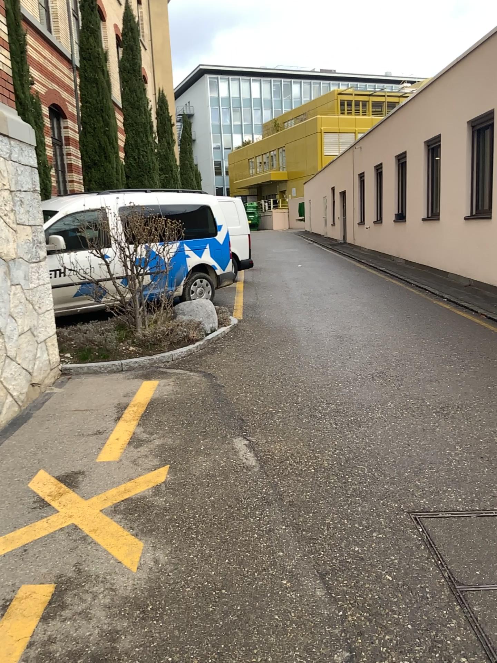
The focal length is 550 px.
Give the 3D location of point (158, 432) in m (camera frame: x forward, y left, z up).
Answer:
(3.90, 0.63, -0.77)

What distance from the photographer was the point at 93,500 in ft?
9.25

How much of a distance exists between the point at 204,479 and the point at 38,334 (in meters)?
2.35

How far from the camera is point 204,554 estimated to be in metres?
2.51

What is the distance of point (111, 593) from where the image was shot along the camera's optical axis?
2260 mm

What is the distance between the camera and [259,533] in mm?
2664

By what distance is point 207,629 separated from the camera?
6.78 feet

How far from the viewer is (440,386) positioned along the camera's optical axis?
189 inches

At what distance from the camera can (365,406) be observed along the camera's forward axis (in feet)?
14.1

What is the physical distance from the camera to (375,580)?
231cm

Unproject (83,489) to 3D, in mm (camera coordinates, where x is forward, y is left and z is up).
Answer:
(3109, 930, -933)

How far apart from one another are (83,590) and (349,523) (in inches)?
50.3

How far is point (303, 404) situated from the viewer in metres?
4.36

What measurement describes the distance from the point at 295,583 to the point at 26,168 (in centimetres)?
390

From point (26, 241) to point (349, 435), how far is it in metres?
3.05

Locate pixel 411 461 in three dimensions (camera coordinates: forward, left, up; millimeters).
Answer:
(3393, -1012, -843)

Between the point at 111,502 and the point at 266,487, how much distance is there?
86 centimetres

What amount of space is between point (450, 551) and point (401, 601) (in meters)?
0.43
